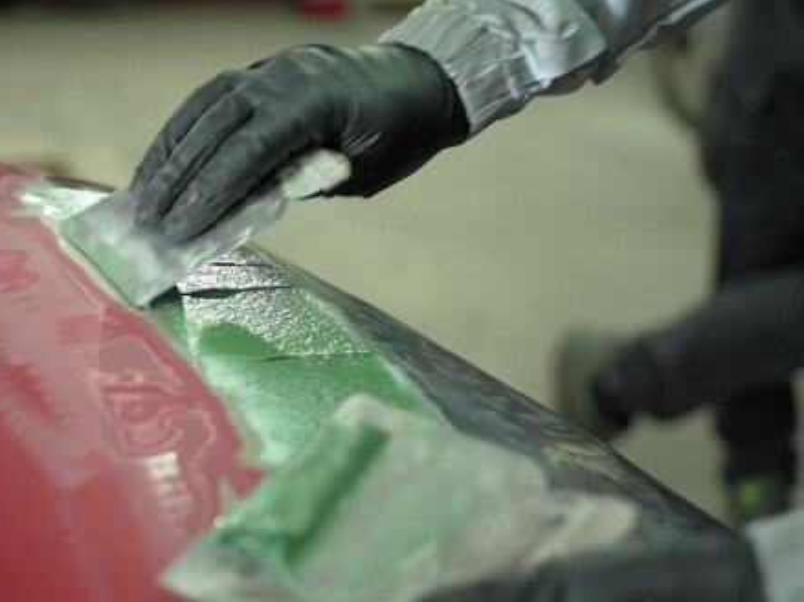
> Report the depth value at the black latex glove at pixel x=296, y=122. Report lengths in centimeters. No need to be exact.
125
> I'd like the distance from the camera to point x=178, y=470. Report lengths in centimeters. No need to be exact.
108
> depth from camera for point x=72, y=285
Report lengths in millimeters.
1199
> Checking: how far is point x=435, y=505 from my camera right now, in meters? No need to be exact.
1.02
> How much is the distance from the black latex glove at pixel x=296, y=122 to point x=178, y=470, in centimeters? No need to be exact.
26
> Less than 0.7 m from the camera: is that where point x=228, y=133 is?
no
